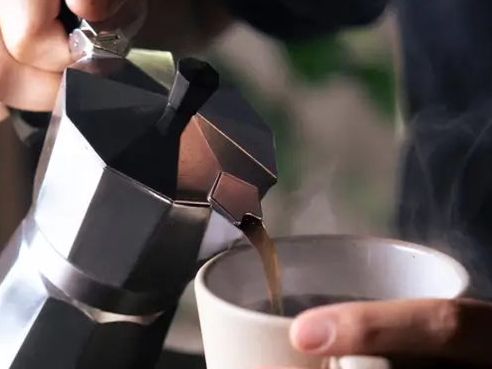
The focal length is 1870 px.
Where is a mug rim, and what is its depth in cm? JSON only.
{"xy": [316, 238], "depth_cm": 65.2}
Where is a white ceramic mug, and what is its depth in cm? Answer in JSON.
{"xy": [272, 346], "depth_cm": 58.7}
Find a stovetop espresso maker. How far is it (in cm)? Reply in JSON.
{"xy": [119, 220], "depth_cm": 63.4}
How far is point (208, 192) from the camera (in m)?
0.632
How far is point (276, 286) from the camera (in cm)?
63.3
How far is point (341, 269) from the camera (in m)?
0.656
